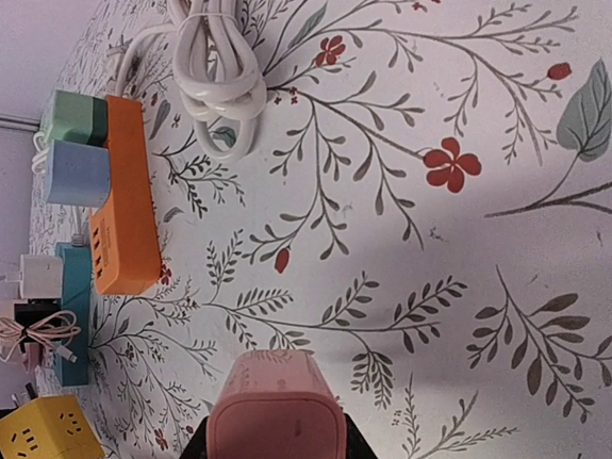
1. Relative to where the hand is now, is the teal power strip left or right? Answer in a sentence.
That's left.
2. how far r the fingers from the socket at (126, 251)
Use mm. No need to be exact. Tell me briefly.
159 mm, roughly.
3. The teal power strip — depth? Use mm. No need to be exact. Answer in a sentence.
It's 337 mm away.
